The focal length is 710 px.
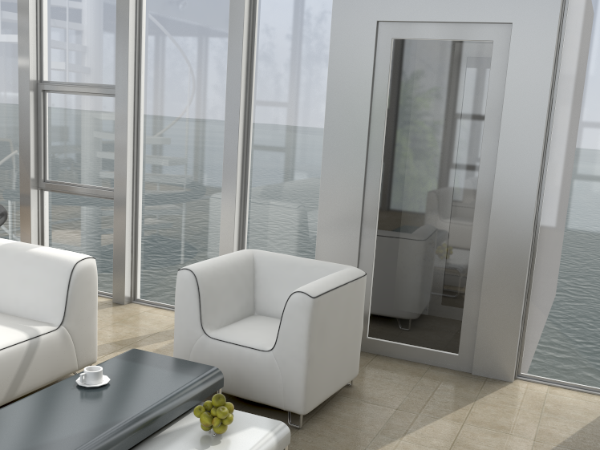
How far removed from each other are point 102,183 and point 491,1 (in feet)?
10.2

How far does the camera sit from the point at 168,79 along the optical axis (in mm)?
5128

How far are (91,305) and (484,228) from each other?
2313 millimetres

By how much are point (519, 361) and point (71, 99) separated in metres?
3.77

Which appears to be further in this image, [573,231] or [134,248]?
[134,248]

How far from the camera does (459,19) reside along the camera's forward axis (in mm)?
4153

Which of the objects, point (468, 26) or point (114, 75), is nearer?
point (468, 26)

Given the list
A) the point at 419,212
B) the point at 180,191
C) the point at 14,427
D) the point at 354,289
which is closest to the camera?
the point at 14,427

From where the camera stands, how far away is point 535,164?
4077 millimetres

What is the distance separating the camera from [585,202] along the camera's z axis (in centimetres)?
410

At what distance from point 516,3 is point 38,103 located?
3619 mm

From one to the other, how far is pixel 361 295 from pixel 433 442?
0.86 meters

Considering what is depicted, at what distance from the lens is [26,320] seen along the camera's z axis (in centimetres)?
369

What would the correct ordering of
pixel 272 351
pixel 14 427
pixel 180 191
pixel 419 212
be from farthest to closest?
pixel 180 191
pixel 419 212
pixel 272 351
pixel 14 427

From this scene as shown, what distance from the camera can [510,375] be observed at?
14.0 ft

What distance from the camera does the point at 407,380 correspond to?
166 inches

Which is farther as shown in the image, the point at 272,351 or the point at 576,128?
the point at 576,128

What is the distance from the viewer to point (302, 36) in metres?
4.68

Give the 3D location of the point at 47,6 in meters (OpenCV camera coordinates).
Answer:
(-1.91, -1.66, 5.48)

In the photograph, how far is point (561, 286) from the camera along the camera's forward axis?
4205 millimetres

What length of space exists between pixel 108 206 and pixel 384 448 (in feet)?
10.2

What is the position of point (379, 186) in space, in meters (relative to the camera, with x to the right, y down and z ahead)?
(0.50, -0.24, 4.50)

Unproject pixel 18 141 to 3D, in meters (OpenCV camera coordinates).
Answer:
(-2.26, -0.67, 5.77)
